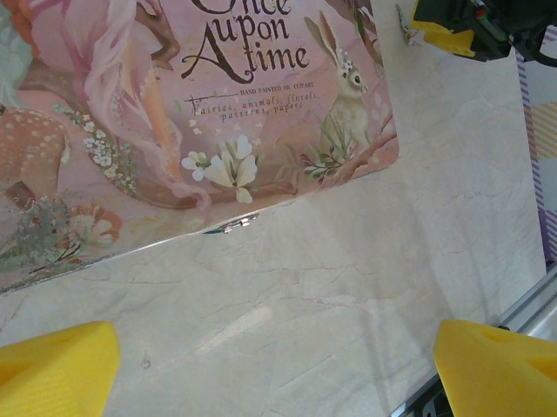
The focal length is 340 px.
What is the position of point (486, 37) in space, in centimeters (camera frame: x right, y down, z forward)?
(18.0, -14.5, 28.5)

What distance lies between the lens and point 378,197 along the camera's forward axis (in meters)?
0.338

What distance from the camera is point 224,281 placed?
251 mm

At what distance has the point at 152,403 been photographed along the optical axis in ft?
0.728

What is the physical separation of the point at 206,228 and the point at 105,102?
2.58 inches

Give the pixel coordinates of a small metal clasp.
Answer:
[231, 227]

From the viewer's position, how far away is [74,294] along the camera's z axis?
7.87 inches

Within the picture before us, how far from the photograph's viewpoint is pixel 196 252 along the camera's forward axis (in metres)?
0.240

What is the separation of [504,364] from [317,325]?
0.238 meters

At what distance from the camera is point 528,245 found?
0.510 m

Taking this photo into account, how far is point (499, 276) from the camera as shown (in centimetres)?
46.1

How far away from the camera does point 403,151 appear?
36.0 cm

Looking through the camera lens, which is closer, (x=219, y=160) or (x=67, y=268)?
(x=67, y=268)

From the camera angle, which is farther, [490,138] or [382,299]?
[490,138]

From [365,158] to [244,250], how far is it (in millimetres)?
113

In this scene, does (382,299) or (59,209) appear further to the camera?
(382,299)

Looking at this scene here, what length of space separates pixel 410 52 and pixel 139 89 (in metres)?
0.329

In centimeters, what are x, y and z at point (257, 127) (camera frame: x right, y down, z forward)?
(-0.8, -4.1, 17.0)
